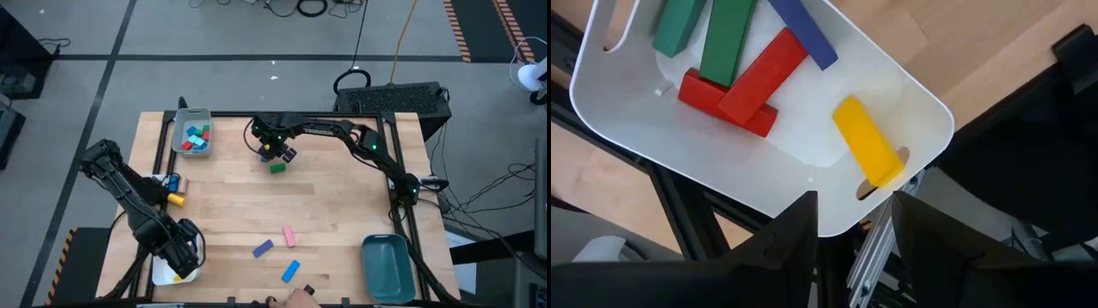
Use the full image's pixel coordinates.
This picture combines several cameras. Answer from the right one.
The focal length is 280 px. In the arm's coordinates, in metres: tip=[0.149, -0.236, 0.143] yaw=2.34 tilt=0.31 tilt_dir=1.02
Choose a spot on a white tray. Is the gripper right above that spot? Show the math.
White tray: at (910, 95)
Going straight down, the gripper lands at: (824, 71)
Gap right in the picture ≈ 0.068 m
Gap up in the picture ≈ -0.016 m
Picture right, in the arm's axes = (cos(yaw), sin(yaw)) = (cos(2.34), sin(2.34)) = (-0.696, 0.718)
Picture up, in the arm's axes = (-sin(yaw), cos(yaw)) = (-0.718, -0.696)
Move = gap right * picture right + gap up * picture up = 0.068 * (-0.696, 0.718) + (-0.016) * (-0.718, -0.696) = (-0.036, 0.060) m
Target = tip + move = (0.149, -0.236) + (-0.036, 0.060) = (0.113, -0.176) m
Distance to move = sqrt((-0.036)^2 + 0.060^2) = 0.070 m
Lined up (within 0.02 m)? 0.070 >= 0.02, so no
